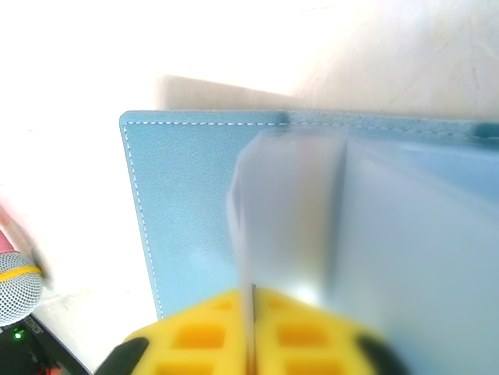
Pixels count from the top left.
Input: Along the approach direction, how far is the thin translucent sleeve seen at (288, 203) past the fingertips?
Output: 0.5 in along the approach axis.
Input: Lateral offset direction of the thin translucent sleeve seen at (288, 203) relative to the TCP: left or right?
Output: Going by the photo, right.
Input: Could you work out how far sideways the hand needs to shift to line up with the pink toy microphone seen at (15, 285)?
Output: I'd say 7.1 in left.
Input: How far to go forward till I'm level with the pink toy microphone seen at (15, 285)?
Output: Still 4.3 in.
